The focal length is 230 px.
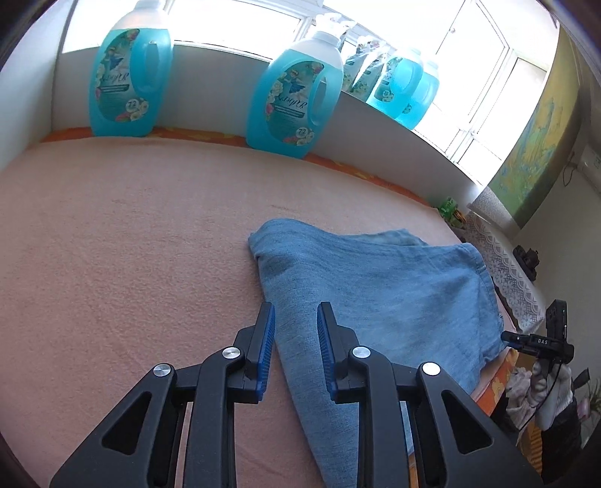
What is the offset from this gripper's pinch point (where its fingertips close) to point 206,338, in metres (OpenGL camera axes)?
(-0.069, -0.032, -0.027)

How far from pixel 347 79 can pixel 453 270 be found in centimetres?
57.2

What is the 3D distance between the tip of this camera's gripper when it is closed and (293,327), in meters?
0.04

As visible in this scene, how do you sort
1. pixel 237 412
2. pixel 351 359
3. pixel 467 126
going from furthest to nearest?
pixel 467 126, pixel 237 412, pixel 351 359

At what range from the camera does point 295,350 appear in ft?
0.52

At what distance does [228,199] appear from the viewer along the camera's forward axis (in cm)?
28.9

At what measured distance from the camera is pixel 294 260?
0.21 meters

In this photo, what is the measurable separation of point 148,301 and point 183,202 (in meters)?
0.14

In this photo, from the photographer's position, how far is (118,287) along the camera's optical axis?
0.15 meters

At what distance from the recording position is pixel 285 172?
0.41 metres

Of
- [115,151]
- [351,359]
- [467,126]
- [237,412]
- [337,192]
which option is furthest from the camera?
[467,126]

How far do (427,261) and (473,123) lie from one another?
1.94m

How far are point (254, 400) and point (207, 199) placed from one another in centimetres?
25.7

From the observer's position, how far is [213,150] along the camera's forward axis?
37.2 cm

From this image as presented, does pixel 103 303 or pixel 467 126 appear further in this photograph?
pixel 467 126

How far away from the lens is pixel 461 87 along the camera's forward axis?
1.10 metres

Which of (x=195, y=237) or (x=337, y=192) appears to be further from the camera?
(x=337, y=192)

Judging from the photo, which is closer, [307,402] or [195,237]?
[307,402]

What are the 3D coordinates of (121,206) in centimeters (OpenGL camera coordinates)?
(-19.8, 5.0, -20.4)

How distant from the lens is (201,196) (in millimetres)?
271

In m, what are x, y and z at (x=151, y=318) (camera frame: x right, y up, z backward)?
(-0.112, -0.052, -0.148)

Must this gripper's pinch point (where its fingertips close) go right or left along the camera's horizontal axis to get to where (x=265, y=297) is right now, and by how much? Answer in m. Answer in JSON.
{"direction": "left", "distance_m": 0.027}

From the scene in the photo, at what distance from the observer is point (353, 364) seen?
70 mm

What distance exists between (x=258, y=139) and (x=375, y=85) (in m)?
0.44

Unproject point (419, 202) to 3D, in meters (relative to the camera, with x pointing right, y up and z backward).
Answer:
(0.448, 0.177, -0.745)

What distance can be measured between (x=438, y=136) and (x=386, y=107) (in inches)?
52.30

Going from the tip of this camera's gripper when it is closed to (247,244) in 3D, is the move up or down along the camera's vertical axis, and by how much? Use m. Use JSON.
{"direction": "up", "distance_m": 0.041}
